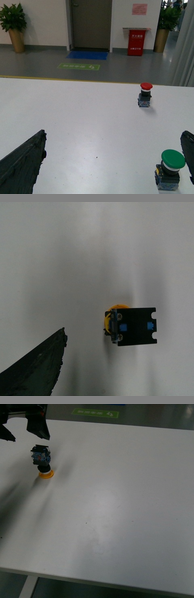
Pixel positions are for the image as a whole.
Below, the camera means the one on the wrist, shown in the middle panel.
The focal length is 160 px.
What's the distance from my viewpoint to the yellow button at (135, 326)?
Somewhere near 0.123 metres.
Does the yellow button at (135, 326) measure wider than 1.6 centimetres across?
yes
